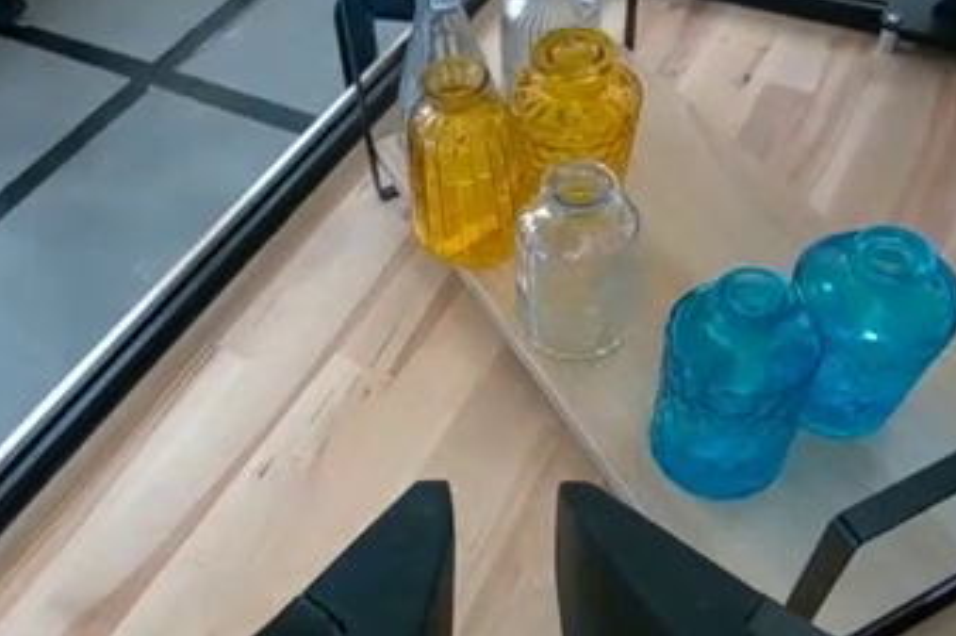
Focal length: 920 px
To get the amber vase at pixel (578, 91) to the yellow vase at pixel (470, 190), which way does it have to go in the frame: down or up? down
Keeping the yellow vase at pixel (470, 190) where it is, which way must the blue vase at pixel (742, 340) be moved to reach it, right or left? left
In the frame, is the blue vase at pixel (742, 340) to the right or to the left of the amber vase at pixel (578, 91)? right
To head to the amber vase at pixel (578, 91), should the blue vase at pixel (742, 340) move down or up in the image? up
